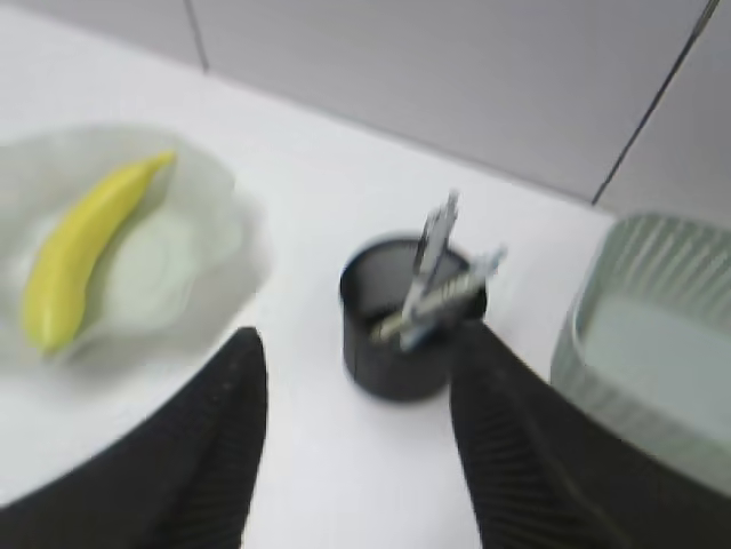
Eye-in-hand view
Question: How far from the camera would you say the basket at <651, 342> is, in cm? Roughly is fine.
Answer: 39

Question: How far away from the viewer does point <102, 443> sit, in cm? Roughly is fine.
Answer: 33

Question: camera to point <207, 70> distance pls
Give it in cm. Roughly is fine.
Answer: 57

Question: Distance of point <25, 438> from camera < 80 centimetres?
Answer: yes

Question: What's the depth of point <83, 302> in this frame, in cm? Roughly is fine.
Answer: 37

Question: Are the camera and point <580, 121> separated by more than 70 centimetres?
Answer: no

